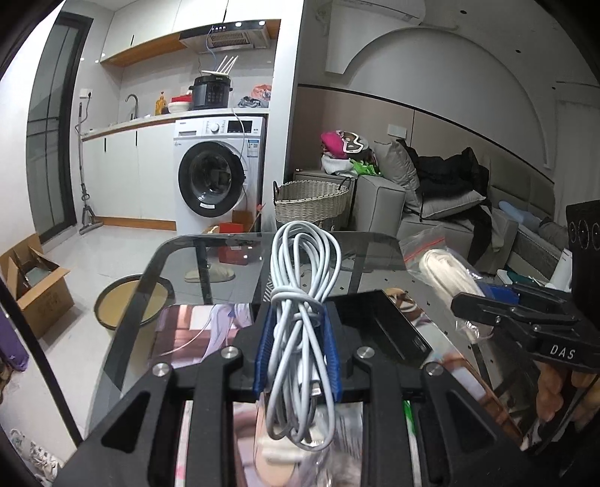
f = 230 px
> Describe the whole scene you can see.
You are in a home with a kitchen area on the left, where a front-loading appliance sits under the counter, and a grey sofa piled with clothes and cushions on the right. In front of you is a cluttered table, and your gripper is holding a coiled, pale cable above it. Another black gripper is visible at the right, with a person's hand near it.
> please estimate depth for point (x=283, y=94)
1.16 meters
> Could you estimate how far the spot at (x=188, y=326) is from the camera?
0.29 meters
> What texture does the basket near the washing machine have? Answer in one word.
Woven
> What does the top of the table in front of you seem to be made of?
Clear or tinted glass
